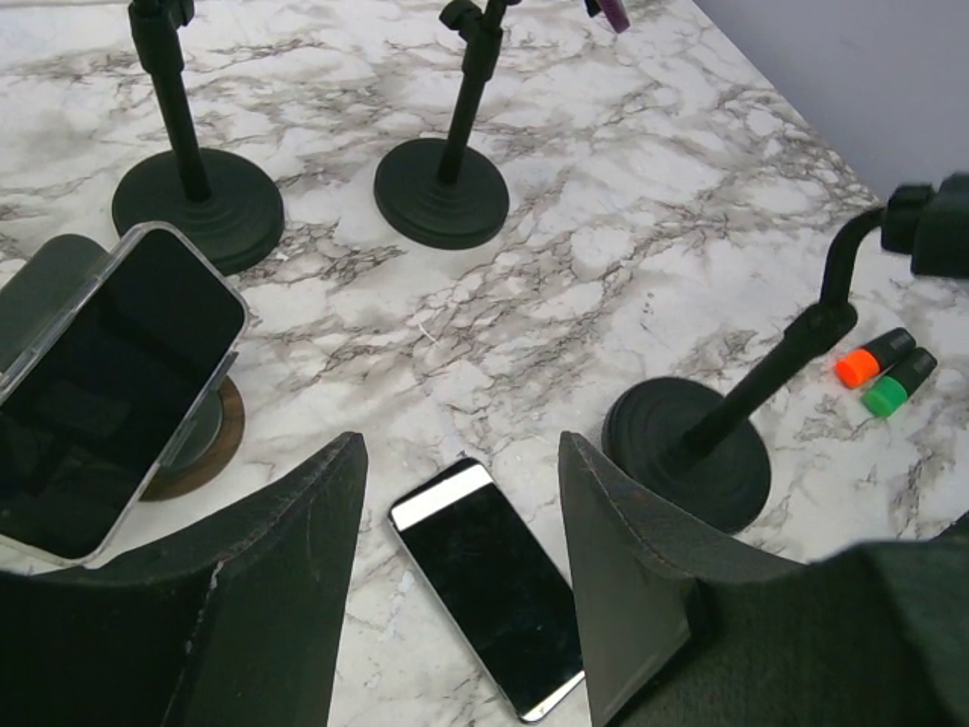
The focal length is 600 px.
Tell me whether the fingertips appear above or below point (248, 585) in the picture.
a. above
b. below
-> a
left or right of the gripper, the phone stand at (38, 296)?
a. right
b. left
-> b
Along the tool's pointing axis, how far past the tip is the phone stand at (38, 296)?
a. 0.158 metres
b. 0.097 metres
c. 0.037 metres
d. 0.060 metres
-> b
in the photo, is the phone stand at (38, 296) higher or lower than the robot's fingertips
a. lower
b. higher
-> b
